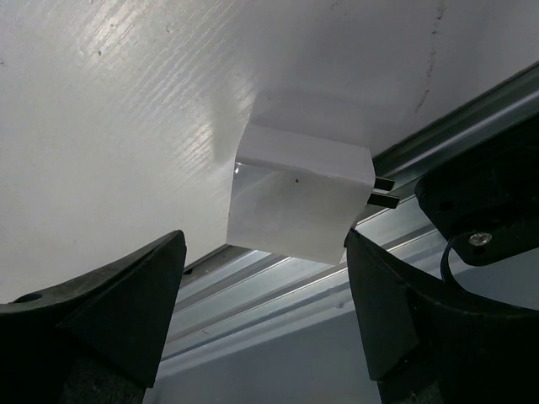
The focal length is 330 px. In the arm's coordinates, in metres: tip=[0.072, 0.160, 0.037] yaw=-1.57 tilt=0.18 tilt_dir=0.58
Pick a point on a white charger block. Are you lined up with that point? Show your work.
White charger block: at (301, 187)
Spot straight below the gripper: (265, 235)
Error right in the image ≈ 0.015 m
Error up in the image ≈ 0.029 m
Image right, in the arm's axes = (cos(yaw), sin(yaw)) = (cos(-1.57), sin(-1.57)) = (0.001, -1.000)
Image up, in the arm's axes = (-sin(yaw), cos(yaw)) = (1.000, 0.001)
Move = error right × image right + error up × image up = 0.015 × (0.001, -1.000) + 0.029 × (1.000, 0.001) = (0.029, -0.015) m
Target = tip + move = (0.072, 0.160) + (0.029, -0.015) = (0.101, 0.145) m
Length of the move = √(0.029² + (-0.015)²) = 0.033 m
Lined up (within 0.02 m)? 0.033 ≥ 0.02, so no
